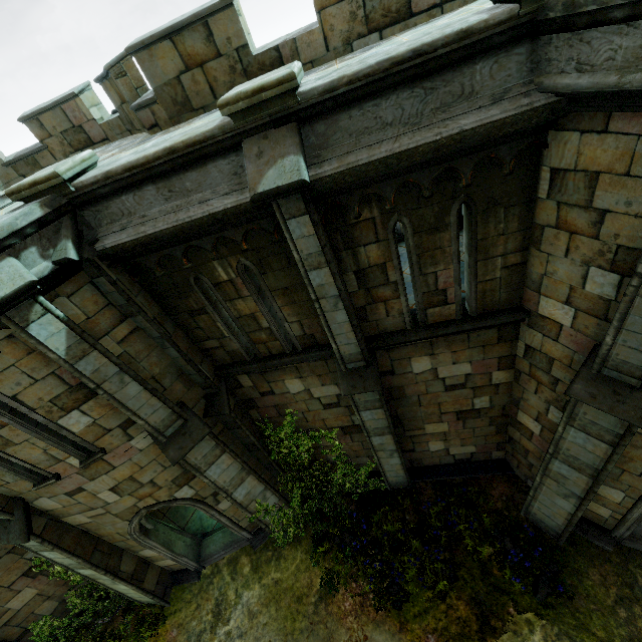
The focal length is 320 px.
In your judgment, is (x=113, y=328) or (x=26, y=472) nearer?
(x=113, y=328)

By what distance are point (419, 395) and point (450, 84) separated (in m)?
6.29

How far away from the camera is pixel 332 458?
9898 mm

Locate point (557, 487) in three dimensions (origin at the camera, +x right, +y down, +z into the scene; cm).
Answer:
(516, 362, 701)

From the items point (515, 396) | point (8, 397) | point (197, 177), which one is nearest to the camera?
point (197, 177)

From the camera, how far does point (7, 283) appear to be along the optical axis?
428 centimetres

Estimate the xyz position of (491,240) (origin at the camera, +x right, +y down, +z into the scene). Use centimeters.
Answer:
(276, -131, 521)

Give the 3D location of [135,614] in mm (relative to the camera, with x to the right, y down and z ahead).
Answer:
(-5621, 8912, 9750)

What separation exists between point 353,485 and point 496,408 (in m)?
4.98

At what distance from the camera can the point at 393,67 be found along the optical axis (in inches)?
138

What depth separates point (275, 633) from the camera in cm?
852

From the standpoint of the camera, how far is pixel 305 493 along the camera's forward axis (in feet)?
34.7

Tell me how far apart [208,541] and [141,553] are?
6.76ft

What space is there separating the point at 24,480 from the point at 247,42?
976cm

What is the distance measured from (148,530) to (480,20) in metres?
12.1

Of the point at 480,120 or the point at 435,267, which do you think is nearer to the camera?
the point at 480,120

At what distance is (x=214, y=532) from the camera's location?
1092cm

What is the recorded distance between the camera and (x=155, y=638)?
30.5 feet

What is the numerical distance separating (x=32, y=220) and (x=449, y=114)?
566cm

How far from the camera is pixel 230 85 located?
678 cm

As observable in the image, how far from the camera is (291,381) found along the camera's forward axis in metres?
7.88

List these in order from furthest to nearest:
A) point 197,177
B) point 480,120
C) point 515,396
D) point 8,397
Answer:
point 515,396
point 8,397
point 197,177
point 480,120

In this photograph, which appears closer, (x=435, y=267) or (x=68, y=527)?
(x=435, y=267)
